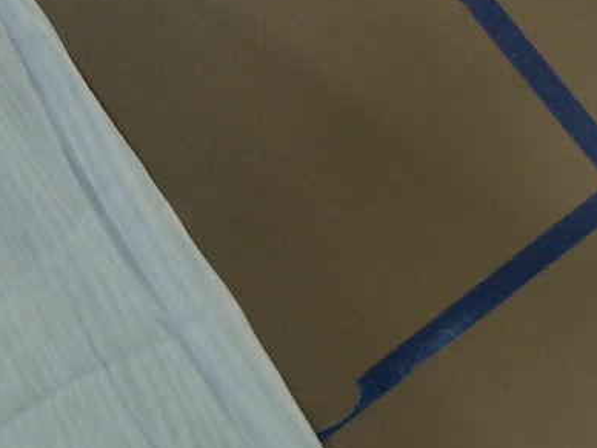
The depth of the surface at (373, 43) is 0.26 m.
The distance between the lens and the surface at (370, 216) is 0.26 m.
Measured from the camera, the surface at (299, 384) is 0.26 m away.
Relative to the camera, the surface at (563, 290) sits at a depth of 0.25 m.
